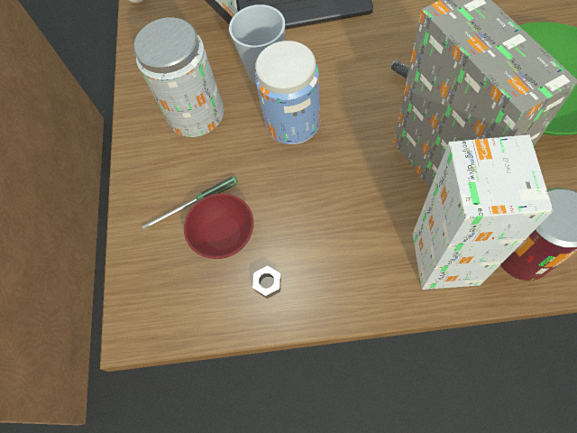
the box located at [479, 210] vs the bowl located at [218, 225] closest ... The box
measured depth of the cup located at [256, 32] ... 28 inches
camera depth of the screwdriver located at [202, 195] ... 26 inches
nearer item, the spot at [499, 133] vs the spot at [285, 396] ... The spot at [499, 133]
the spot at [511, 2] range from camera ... 30 inches
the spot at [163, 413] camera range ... 48 inches
